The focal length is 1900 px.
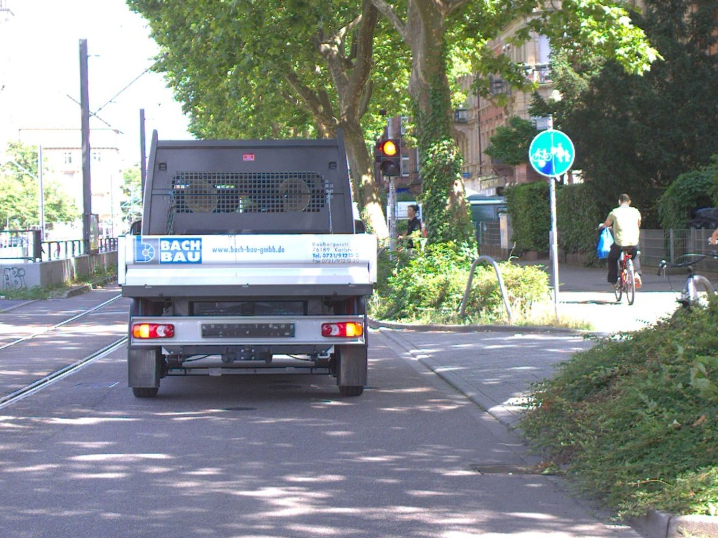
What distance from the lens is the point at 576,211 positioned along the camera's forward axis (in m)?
55.0

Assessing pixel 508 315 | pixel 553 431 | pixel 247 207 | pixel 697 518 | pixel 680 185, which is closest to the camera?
pixel 697 518

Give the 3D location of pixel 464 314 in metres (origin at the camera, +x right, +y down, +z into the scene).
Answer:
(1.46, 0.62, 26.44)

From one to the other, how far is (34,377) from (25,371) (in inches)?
45.1

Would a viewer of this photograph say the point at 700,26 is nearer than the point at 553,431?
No

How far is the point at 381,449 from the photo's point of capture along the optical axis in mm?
12754

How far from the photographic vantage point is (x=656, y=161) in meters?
46.5

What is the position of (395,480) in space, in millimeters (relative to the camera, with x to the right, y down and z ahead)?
(214, 1247, 11320)

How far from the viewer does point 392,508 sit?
10.0 m

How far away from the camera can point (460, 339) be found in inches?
930

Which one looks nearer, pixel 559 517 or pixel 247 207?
pixel 559 517

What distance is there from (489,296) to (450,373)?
772 cm

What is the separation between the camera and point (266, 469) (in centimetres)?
1175

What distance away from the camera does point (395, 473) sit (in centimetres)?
1152

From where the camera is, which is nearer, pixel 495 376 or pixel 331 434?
pixel 331 434

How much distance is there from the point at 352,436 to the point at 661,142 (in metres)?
32.9

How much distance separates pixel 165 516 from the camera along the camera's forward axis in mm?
9878

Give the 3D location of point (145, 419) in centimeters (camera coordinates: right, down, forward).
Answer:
(-166, 116, 1480)

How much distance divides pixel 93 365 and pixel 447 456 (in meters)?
8.76

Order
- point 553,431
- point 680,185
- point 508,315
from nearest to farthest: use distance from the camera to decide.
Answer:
point 553,431, point 508,315, point 680,185

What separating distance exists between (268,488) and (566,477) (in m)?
1.75

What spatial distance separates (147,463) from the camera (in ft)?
39.7

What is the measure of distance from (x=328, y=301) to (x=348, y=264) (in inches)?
30.3
